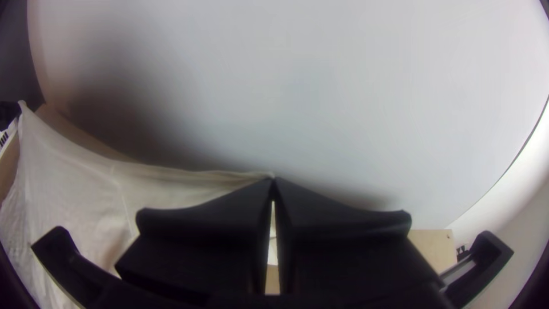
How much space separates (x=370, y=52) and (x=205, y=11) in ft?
0.71

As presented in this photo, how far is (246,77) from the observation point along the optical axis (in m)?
0.26

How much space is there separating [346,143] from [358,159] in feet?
0.15

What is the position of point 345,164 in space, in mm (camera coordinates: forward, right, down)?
(331, 124, 59)

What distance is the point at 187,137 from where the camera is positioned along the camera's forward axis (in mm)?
359

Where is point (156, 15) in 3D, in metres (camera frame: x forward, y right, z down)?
(0.217, -0.178, -0.175)

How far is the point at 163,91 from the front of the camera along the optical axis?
11.91 inches

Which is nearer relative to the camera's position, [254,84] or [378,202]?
[254,84]

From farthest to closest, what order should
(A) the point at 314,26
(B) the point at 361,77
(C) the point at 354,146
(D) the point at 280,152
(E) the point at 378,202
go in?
(E) the point at 378,202
(D) the point at 280,152
(C) the point at 354,146
(B) the point at 361,77
(A) the point at 314,26

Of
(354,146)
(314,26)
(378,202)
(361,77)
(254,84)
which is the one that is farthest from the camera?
(378,202)

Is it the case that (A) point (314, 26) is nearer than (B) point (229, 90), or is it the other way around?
(A) point (314, 26)

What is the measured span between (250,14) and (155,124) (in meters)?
0.29

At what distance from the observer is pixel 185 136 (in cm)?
35.8

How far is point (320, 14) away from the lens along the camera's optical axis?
194 mm

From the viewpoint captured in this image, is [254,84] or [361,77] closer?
[361,77]

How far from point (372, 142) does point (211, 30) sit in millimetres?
294

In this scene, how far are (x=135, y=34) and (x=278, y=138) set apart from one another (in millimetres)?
311

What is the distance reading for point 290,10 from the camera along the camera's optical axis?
19.8cm

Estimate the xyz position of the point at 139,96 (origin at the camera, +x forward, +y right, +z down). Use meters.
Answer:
(0.319, -0.270, -0.068)

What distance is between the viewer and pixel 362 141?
0.963ft

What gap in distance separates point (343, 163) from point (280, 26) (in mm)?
247

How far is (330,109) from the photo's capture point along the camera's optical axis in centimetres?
27.0

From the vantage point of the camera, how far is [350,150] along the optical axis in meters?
0.31
